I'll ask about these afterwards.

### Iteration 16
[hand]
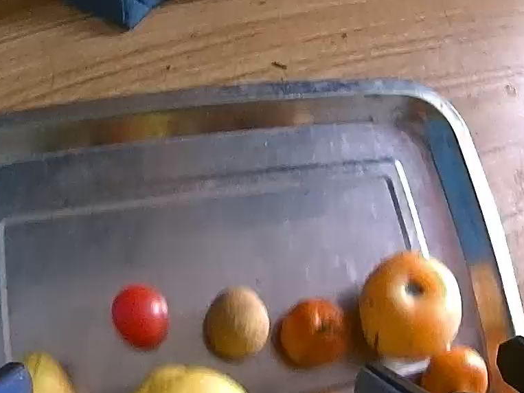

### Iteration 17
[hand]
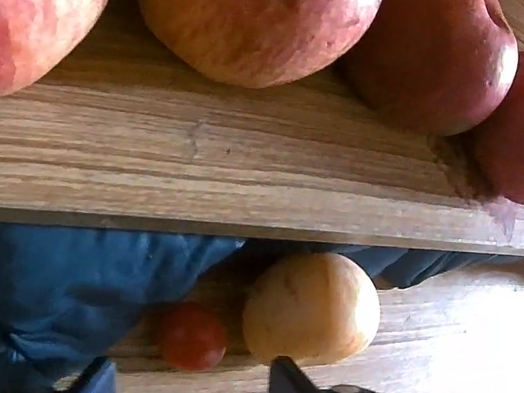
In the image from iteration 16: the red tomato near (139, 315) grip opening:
24 millimeters.
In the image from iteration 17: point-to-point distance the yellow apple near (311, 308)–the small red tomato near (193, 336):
42 millimeters.
